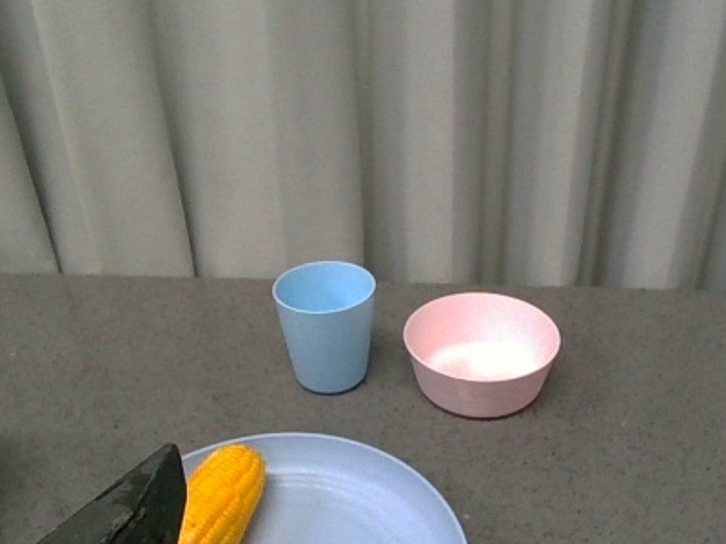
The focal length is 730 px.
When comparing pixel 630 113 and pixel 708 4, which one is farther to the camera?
pixel 630 113

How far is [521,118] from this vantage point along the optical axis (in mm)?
667

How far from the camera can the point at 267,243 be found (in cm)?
72.6

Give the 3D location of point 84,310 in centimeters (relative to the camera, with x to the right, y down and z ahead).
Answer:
(-26.5, 3.8, 70.4)

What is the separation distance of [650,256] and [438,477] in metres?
0.35

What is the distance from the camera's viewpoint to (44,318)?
0.69 meters

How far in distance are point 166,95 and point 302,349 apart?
11.31 inches

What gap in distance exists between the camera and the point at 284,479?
47.5 cm

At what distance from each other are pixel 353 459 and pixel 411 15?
37.2 cm

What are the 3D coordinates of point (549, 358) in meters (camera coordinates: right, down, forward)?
(0.136, 0.063, 0.519)

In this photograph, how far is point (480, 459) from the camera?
19.46 inches

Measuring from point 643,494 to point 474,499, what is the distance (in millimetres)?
111

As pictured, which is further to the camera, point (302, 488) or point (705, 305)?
point (705, 305)

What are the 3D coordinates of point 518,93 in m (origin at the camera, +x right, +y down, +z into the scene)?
(0.142, -0.163, 0.659)

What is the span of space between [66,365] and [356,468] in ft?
0.97

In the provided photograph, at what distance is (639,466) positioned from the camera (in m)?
0.48

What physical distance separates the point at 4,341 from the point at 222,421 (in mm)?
249

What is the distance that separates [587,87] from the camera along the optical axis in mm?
621

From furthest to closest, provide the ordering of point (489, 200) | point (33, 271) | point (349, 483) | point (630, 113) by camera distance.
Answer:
point (33, 271) > point (489, 200) > point (630, 113) > point (349, 483)

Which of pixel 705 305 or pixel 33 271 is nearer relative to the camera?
pixel 705 305

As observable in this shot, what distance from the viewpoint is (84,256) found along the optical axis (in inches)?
30.15

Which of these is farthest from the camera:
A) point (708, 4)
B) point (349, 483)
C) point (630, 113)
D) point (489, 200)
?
point (489, 200)

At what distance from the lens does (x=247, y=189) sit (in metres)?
0.70
